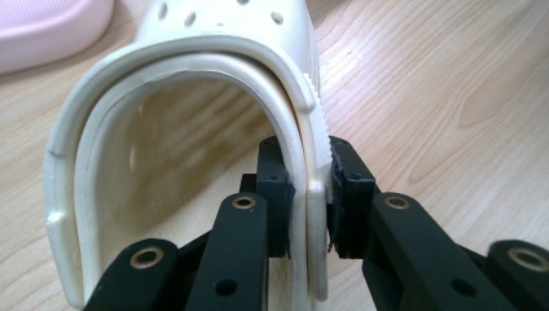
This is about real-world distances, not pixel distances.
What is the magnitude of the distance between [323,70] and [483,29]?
0.142m

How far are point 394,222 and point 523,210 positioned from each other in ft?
0.599

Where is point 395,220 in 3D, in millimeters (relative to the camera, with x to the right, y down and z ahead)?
(30, 16, 68)

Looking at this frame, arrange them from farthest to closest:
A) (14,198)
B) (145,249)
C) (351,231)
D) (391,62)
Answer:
(391,62) → (14,198) → (351,231) → (145,249)

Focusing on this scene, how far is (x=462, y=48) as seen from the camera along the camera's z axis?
21.9 cm

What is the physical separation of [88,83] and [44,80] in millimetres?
149

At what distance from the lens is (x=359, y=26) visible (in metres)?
0.218

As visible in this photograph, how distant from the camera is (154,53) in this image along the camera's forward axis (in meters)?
0.080

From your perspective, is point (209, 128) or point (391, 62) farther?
point (391, 62)

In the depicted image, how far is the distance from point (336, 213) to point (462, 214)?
0.145 meters

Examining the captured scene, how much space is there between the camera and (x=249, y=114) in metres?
0.189

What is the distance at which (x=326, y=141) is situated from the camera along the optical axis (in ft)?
0.290

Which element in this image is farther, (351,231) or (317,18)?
(317,18)

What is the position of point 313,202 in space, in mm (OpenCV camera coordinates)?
(13, 15, 87)

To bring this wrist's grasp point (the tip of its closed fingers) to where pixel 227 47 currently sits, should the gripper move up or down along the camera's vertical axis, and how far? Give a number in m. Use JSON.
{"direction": "up", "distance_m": 0.038}

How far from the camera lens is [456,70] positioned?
21.2 cm

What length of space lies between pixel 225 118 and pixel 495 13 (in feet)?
0.783

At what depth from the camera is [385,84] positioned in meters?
0.204

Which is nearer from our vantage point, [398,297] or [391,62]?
[398,297]

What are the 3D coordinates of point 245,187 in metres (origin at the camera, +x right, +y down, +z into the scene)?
(-0.009, 0.011, 0.093)

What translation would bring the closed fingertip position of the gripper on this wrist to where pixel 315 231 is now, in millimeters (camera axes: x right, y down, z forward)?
(3, 17, -24)

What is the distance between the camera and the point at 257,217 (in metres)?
0.071

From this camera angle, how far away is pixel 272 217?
82 millimetres

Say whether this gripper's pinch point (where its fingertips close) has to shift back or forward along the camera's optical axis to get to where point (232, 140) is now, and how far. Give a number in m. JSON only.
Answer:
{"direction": "forward", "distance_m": 0.072}

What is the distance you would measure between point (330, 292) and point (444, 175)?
0.108 metres

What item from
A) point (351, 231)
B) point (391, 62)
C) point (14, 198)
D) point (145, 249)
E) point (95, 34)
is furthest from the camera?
point (391, 62)

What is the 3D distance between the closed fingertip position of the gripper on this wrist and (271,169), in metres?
0.027
